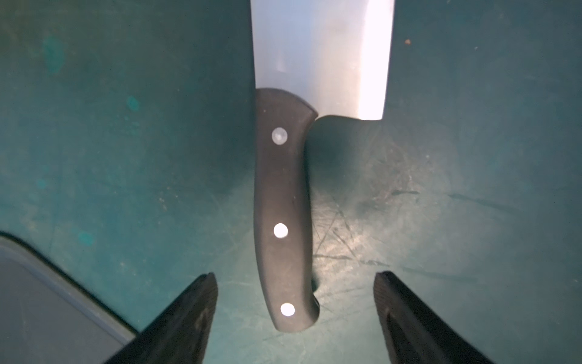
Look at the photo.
What's the range from the camera to pixel [215, 100]?
11.7 cm
I need to know: is pixel [448, 193] nearer the camera than pixel [398, 294] is?
No
Now find how far pixel [448, 193] is from pixel [68, 50].
23.4 cm
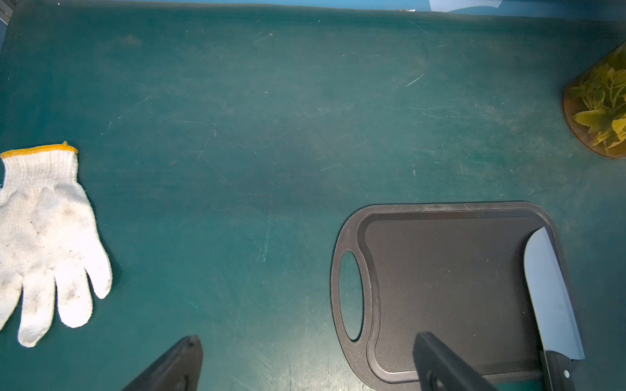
What's the range from the camera to pixel [339, 290]?
26.0 cm
I need to know: is pixel [137, 220] nearer the camera than pixel [185, 84] is?
Yes
Now find how far pixel [185, 84] is from pixel [408, 96].
31.7 cm
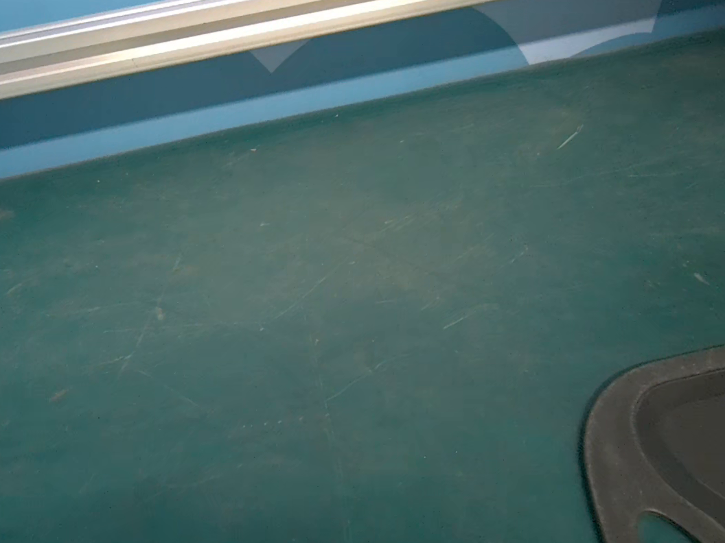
What's the range from the camera to pixel [197, 139]?
35.1 cm
I need to know: is pixel [224, 310] nearer the camera than pixel [252, 105] is?
Yes
Now find how far pixel [224, 310] is from pixel [252, 105].
21.4 cm
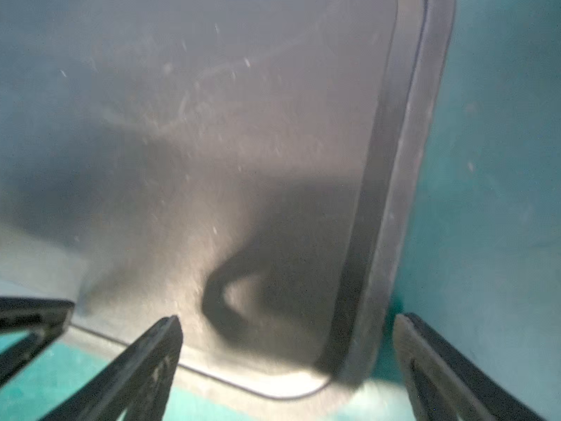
What's the range from the camera to pixel [153, 57]?
10.7 cm
I need to know: is pixel [42, 336] nearer the camera than pixel [61, 349] is?
Yes
Now find how far pixel [153, 57] is from pixel [164, 285].
9.9 cm
